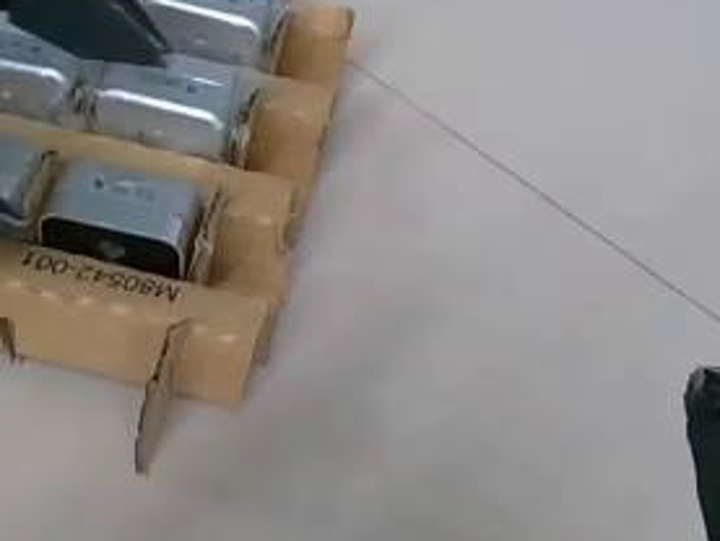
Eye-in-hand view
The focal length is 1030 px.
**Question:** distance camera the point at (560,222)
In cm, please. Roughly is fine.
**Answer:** 37 cm.

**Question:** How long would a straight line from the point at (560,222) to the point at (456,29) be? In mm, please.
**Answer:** Estimated: 100 mm.

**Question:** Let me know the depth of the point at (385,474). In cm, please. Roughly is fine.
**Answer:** Depth: 29 cm.

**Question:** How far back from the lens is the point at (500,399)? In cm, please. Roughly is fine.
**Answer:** Its depth is about 32 cm.

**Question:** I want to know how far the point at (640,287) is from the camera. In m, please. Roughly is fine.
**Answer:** 0.36 m.

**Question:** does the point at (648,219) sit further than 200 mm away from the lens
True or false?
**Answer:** true

